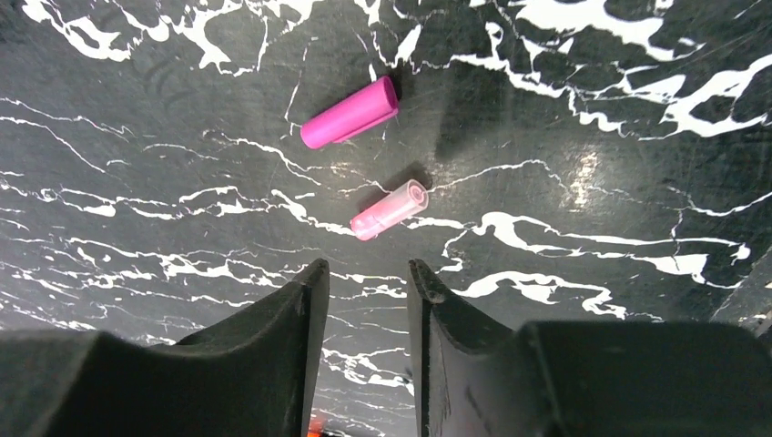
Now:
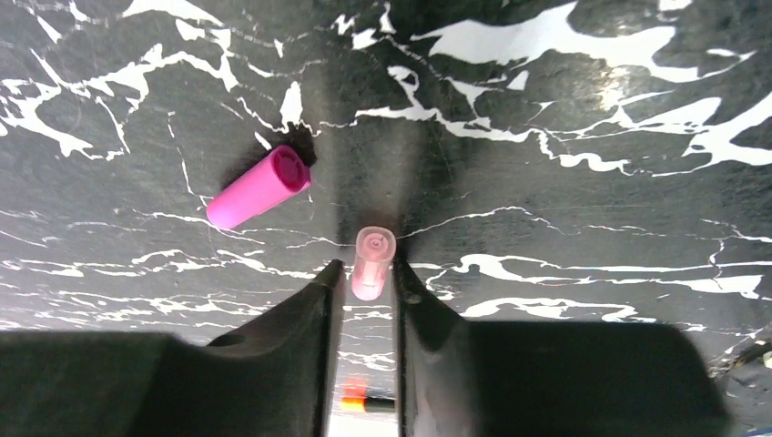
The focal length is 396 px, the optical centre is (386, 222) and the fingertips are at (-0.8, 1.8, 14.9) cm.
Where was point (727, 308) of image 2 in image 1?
[681, 295]
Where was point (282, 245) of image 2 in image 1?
[336, 188]
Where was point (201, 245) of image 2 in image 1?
[260, 182]
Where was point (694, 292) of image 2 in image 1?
[658, 273]
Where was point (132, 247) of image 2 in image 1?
[191, 179]
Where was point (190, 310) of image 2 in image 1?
[197, 275]
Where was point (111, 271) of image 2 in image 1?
[148, 211]
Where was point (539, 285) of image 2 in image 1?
[538, 256]
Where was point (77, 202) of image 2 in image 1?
[174, 119]
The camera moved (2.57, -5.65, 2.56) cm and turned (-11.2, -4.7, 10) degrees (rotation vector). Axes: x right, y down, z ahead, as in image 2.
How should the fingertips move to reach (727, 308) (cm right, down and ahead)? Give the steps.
In image 1: (681, 295)
Lens distortion: small
With the camera's turn undone = (681, 295) rotated by (11.2, 4.7, -10) degrees = (735, 161)
Parallax in y = 161 - 308 = -147 px
Pixels from centre = 161 - 222 = -61 px
Depth = (focal length * move down - pixels from centre * move ahead) / parallax = (396 * (-5.65) - (-61) * 2.56) / (-147) = (-2237.4 - (-156.16)) / (-147) = -2081.24 / (-147) = 14.2 cm
Right of the camera ≈ 12.4 cm
Down from the camera ≈ 3.1 cm
From the fingertips = (right, down, depth) - fingertips = (12.4, 3.1, 14.2) - (-0.8, 1.8, 14.9) = (13.2, 1.3, -0.7) cm
Is that point where the fingertips would close? no
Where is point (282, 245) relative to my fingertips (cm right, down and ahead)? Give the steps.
In image 1: (336, 188)
Lens distortion: small
With the camera's turn undone = (336, 188) rotated by (11.2, 4.7, -10) degrees = (355, 115)
Parallax in y = 115 - 245 = -130 px
Pixels from centre = 115 - 222 = -107 px
Depth = (focal length * move down - pixels from centre * move ahead) / parallax = (396 * (-5.65) - (-107) * 2.56) / (-130) = (-2237.4 - (-273.92)) / (-130) = -1963.48 / (-130) = 15.1 cm
Right of the camera = (x - centre x) * depth / focal length = (282 - 386) * 15.1 / 396 = -4.0 cm
Down from the camera = (y - centre y) * depth / focal length = (245 - 222) * 15.1 / 396 = 0.9 cm
From the fingertips = (right, down, depth) - fingertips = (-4.0, 0.9, 15.1) - (-0.8, 1.8, 14.9) = (-3.2, -0.9, 0.2) cm
Is that point where the fingertips would close? maybe
